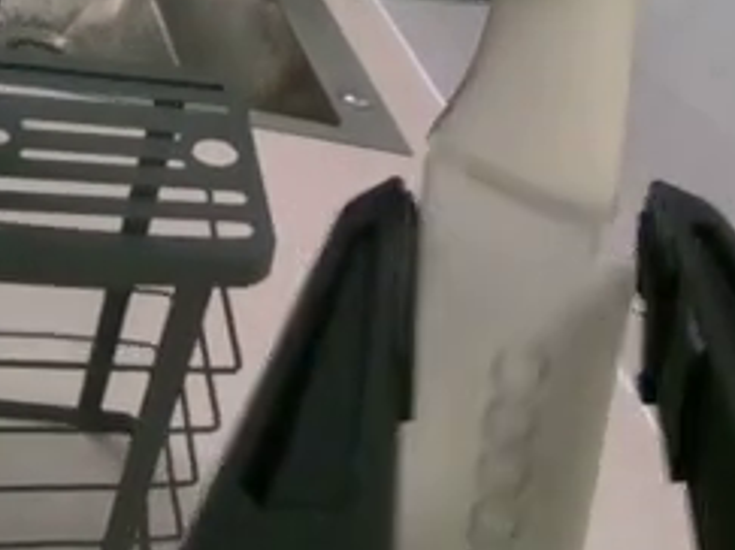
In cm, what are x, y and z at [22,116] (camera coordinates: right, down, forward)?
(-10.0, -4.7, 30.0)

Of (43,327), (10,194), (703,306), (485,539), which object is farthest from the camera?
(43,327)

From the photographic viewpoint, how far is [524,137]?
11.1 centimetres

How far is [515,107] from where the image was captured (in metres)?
0.111

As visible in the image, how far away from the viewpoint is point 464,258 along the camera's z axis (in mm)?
116

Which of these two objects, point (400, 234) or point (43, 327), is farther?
point (43, 327)

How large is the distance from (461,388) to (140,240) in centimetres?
19.8

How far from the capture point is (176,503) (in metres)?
0.458

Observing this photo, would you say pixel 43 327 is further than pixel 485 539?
Yes

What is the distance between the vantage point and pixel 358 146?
756 mm

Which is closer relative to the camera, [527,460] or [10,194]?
[527,460]

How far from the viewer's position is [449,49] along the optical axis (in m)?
0.932

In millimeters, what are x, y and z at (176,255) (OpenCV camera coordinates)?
(-56, -6, 302)

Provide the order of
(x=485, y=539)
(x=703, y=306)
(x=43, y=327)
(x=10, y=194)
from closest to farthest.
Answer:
(x=703, y=306)
(x=485, y=539)
(x=10, y=194)
(x=43, y=327)

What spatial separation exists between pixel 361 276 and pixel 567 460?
0.125 ft

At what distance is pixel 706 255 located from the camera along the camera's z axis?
0.109 m

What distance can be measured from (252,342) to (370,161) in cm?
22.1

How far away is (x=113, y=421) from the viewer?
0.486m

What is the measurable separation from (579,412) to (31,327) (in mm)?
440

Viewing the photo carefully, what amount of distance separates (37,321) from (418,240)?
44.0 cm

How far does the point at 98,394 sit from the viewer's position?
490mm

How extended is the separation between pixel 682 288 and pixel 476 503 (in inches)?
1.56

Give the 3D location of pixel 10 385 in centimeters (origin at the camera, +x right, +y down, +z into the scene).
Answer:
(-16.6, 5.2, 48.7)
